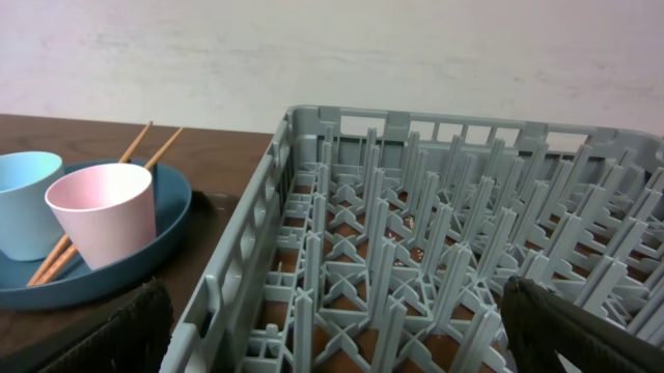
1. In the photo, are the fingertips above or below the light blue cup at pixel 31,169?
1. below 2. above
1
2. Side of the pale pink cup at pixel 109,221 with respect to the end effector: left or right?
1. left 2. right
1
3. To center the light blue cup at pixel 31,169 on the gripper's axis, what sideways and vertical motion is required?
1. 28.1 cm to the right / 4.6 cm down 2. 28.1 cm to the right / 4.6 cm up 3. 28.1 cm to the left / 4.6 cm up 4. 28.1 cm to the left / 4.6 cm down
4
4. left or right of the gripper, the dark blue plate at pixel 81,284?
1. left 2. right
1
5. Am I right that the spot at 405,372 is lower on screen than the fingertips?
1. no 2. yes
2
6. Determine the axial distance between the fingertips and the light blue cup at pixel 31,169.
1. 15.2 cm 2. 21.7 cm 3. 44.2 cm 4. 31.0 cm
2
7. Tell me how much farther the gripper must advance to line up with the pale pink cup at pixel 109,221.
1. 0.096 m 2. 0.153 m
2
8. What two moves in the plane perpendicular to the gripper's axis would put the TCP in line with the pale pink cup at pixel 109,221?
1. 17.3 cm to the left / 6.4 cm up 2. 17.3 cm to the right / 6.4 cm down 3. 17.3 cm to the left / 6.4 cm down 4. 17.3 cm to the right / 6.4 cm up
3
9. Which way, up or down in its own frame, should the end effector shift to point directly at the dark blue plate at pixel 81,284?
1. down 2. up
1
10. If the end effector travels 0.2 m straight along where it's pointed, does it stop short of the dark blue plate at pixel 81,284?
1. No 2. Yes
1
